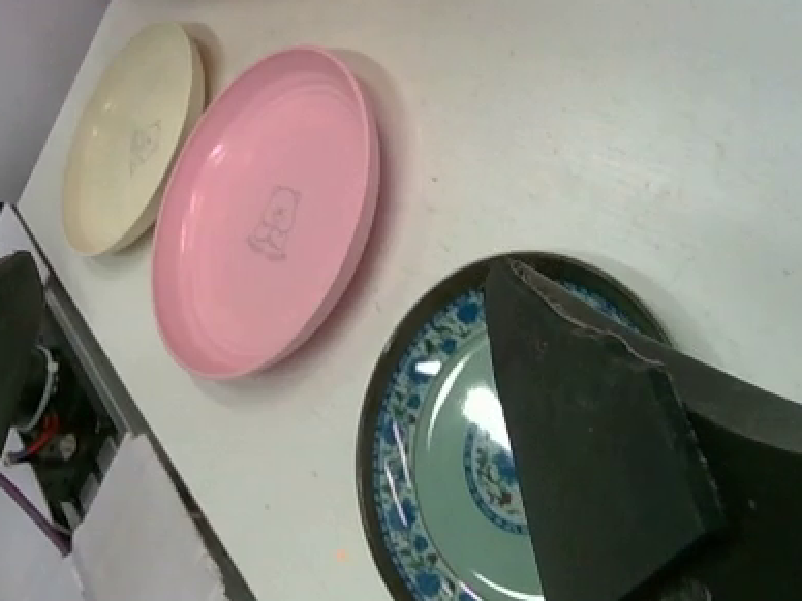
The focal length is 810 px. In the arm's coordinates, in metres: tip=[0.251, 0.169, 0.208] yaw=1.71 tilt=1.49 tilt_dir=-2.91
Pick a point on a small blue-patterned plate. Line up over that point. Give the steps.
Small blue-patterned plate: at (441, 494)
Where the gripper would land: (727, 448)
Offset right in the picture ≈ -0.115 m
Offset up in the picture ≈ 0.003 m
Picture right, in the arm's axes = (cos(yaw), sin(yaw)) = (cos(1.71), sin(1.71)) = (-0.139, 0.990)
Picture up, in the arm's axes = (-sin(yaw), cos(yaw)) = (-0.990, -0.139)
Move = offset right × picture right + offset up × picture up = -0.115 × (-0.139, 0.990) + 0.003 × (-0.990, -0.139) = (0.013, -0.114) m
Goal = tip + move = (0.251, 0.169) + (0.013, -0.114) = (0.264, 0.055) m
Length of the move = √(0.013² + (-0.114)²) = 0.115 m
Lined up before moving (within 0.02 m)? 0.115 ≥ 0.02, so no
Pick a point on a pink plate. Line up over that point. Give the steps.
Pink plate: at (269, 199)
Where the gripper would land: (727, 448)
Offset right in the picture ≈ -0.224 m
Offset up in the picture ≈ 0.189 m
Picture right, in the arm's axes = (cos(yaw), sin(yaw)) = (cos(1.71), sin(1.71)) = (-0.139, 0.990)
Picture up, in the arm's axes = (-sin(yaw), cos(yaw)) = (-0.990, -0.139)
Move = offset right × picture right + offset up × picture up = -0.224 × (-0.139, 0.990) + 0.189 × (-0.990, -0.139) = (-0.156, -0.248) m
Goal = tip + move = (0.251, 0.169) + (-0.156, -0.248) = (0.095, -0.079) m
Length of the move = √((-0.156)² + (-0.248)²) = 0.293 m
Lined up before moving (within 0.02 m)? 0.293 ≥ 0.02, so no
